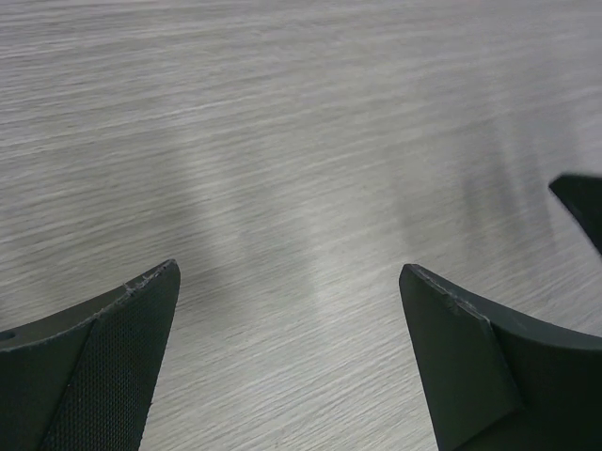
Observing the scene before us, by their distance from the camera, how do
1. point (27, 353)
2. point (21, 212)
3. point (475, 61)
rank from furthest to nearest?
point (475, 61), point (21, 212), point (27, 353)

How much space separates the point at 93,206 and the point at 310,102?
0.147 m

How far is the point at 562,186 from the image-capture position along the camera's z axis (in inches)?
8.38

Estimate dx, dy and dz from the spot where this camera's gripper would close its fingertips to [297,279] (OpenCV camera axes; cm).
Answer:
(0.1, 1.5, 8.8)

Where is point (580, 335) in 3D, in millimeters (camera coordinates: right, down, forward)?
(61, 24, 80)

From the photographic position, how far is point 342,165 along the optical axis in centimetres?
25.2

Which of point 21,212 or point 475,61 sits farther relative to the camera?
point 475,61

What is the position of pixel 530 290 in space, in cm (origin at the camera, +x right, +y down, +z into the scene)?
(19.2, 5.3, 30.8)

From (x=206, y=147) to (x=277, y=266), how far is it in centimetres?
8.5

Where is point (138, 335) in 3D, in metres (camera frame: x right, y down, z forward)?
(-0.049, 0.033, 0.111)

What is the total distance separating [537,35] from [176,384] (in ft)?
1.316

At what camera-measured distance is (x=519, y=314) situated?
0.094m

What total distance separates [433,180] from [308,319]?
14.0 cm

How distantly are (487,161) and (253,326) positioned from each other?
8.88 inches

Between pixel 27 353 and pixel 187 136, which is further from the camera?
pixel 187 136

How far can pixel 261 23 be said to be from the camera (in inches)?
9.31

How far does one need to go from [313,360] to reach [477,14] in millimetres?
302

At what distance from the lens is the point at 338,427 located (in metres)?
0.243

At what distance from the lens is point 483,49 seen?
0.991ft

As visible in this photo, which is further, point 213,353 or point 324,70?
point 324,70

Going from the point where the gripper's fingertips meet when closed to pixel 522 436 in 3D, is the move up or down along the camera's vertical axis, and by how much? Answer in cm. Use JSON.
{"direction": "down", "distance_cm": 2.5}

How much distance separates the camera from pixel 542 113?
1.060ft

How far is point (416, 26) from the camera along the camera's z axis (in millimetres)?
279

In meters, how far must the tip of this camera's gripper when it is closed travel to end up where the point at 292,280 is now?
0.088

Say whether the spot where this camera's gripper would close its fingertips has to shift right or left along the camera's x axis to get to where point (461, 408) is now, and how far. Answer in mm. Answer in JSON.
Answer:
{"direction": "right", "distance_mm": 47}

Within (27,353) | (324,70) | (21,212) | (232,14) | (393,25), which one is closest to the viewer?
(27,353)

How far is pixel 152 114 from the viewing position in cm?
21.1
